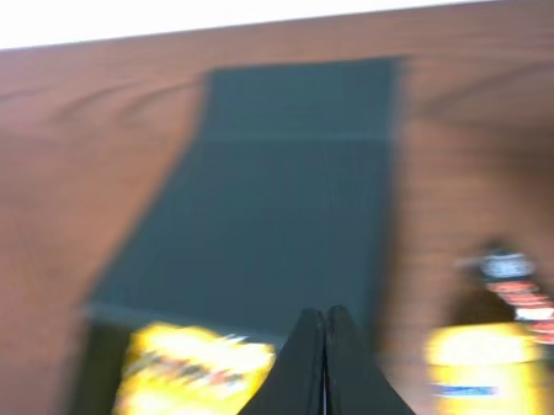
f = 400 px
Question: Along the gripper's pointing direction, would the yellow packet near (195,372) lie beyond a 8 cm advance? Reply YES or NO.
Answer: YES.

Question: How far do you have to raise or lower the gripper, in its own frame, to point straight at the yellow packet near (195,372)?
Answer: Down 17.6 cm.

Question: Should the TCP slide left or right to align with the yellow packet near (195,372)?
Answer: Left.

